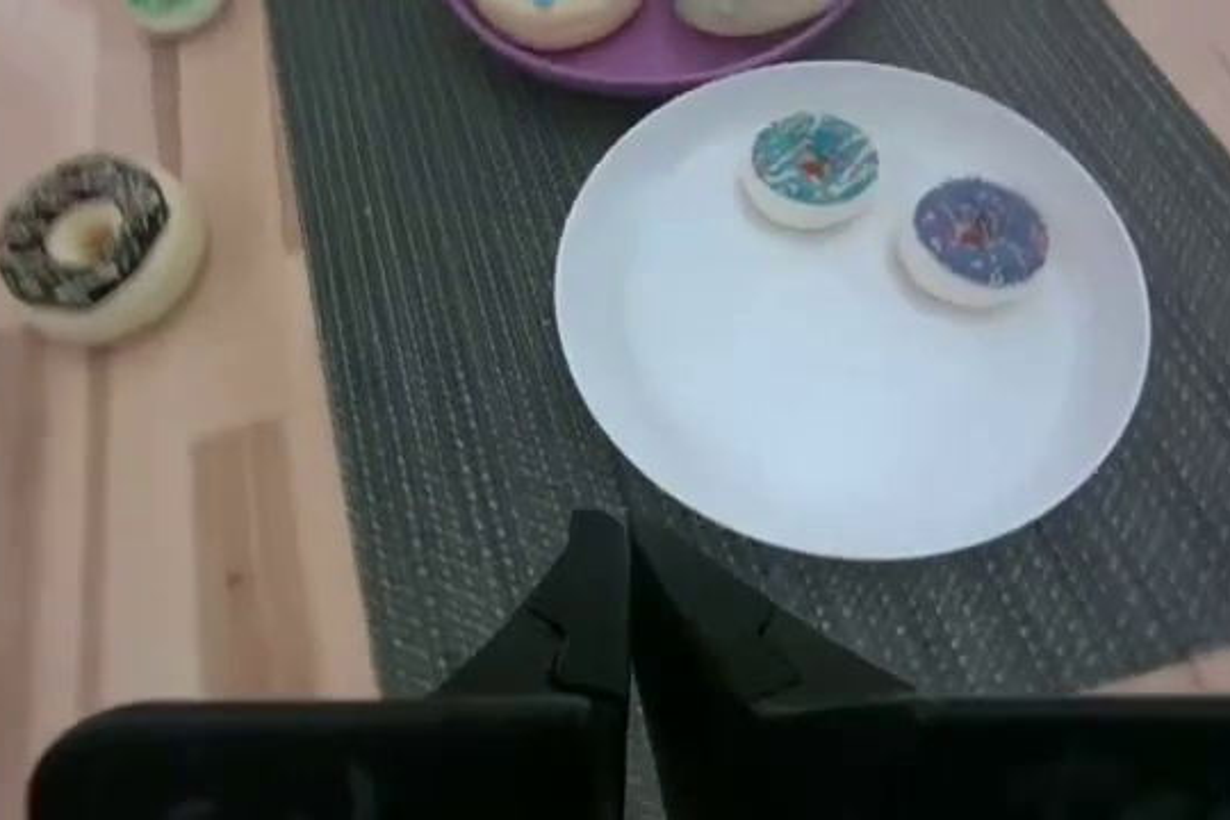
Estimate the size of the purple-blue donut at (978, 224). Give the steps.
Actual size ≈ 4.5 cm
Opposite edges: (917, 211), (1047, 254)
Size in pixels = √((1047 - 917)² + (254 - 211)²) = 137 px
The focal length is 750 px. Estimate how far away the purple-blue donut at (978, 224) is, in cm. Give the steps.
Distance from the camera = focal length · actual size / size in pixels = 750 · 4.5 / 137 = 24.6 cm
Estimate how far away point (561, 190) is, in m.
0.31
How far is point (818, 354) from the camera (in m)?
0.27
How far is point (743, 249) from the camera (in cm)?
28.5
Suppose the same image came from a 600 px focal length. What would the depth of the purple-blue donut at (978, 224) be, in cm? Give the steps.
Distance from the camera = focal length · actual size / size in pixels = 600 · 4.5 / 137 = 19.7 cm
